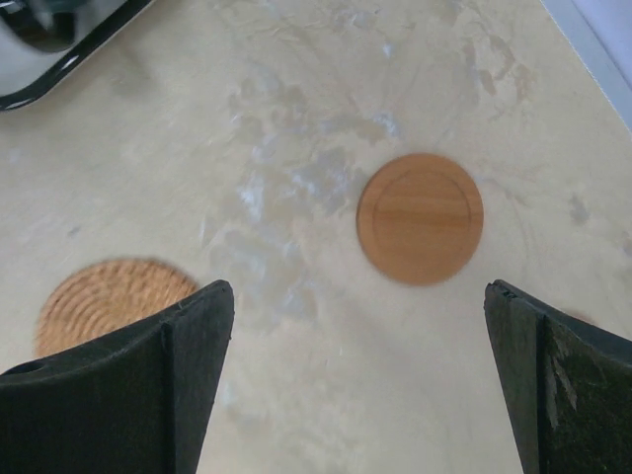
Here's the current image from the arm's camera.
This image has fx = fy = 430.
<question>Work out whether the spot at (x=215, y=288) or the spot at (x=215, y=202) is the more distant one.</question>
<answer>The more distant is the spot at (x=215, y=202).</answer>
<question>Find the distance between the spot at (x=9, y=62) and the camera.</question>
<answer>The spot at (x=9, y=62) sits about 26 cm away.</answer>
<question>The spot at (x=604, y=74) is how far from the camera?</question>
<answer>29 cm.</answer>
